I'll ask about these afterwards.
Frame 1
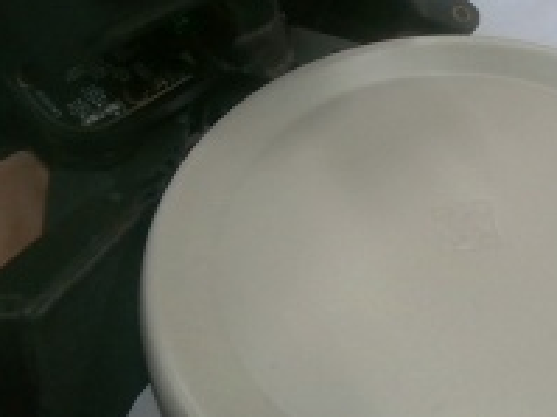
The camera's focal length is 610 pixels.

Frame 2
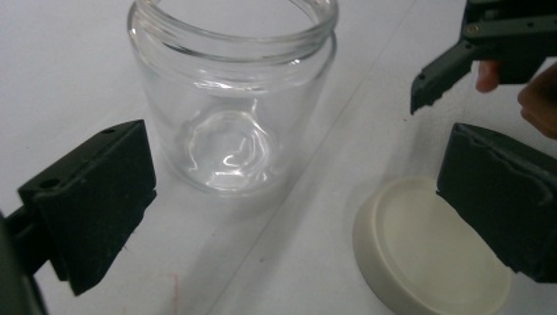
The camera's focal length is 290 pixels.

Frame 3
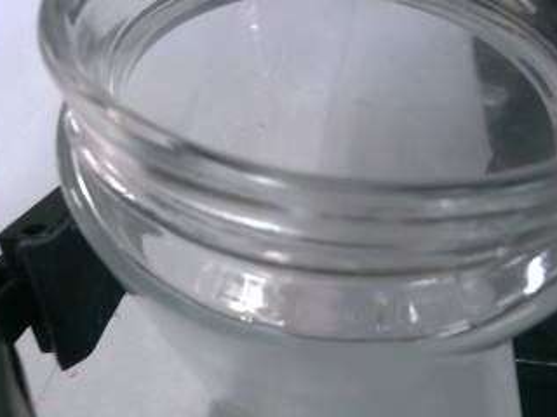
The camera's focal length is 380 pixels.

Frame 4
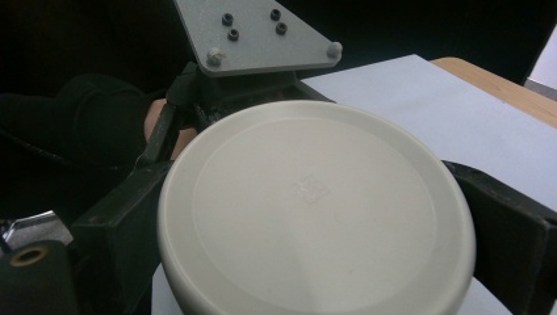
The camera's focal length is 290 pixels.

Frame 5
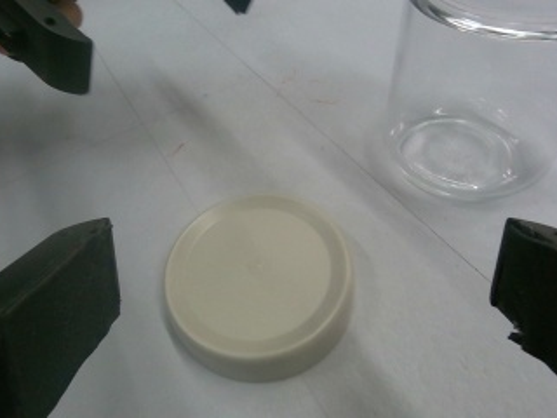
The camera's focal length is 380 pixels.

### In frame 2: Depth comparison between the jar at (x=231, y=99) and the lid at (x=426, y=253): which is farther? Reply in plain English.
When the jar at (x=231, y=99) and the lid at (x=426, y=253) are compared by camera distance, the farther is the jar.

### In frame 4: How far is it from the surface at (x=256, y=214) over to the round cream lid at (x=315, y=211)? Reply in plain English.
A straight line from the surface at (x=256, y=214) to the round cream lid at (x=315, y=211) would be 0.015 meters long.

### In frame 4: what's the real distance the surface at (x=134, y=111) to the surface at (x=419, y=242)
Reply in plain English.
From the surface at (x=134, y=111) to the surface at (x=419, y=242) it is 0.228 meters.

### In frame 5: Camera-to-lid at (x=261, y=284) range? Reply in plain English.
The depth at the lid at (x=261, y=284) is 0.157 meters.

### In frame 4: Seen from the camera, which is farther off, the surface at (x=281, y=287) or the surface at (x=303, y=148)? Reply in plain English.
Looking at the surface at (x=281, y=287) and the surface at (x=303, y=148), the one further back is the surface at (x=303, y=148).

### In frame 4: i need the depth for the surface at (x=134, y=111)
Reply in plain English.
The camera sees the surface at (x=134, y=111) at a depth of 0.230 meters.

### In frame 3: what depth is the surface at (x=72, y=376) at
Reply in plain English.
The surface at (x=72, y=376) lies at roughly 0.158 meters from the camera.

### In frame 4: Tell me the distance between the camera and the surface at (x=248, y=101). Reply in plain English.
In camera coordinates, the surface at (x=248, y=101) has a depth of 0.153 meters.

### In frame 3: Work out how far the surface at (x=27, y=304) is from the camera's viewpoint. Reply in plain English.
Measured from the camera, the surface at (x=27, y=304) is 0.076 meters away.

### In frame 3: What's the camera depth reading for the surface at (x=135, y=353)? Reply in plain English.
The depth at the surface at (x=135, y=353) is 0.165 meters.

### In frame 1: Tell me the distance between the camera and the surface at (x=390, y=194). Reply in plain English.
From the lens, the surface at (x=390, y=194) is about 0.077 meters away.

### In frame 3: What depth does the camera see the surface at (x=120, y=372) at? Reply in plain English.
The camera sees the surface at (x=120, y=372) at a depth of 0.161 meters.

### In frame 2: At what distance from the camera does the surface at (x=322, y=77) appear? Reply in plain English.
The surface at (x=322, y=77) is at a depth of 0.248 meters.

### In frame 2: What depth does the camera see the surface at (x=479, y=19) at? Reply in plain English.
The photo places the surface at (x=479, y=19) at a depth of 0.163 meters.

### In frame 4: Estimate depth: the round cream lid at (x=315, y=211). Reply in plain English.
By my estimate, the round cream lid at (x=315, y=211) is 0.072 meters from the camera.

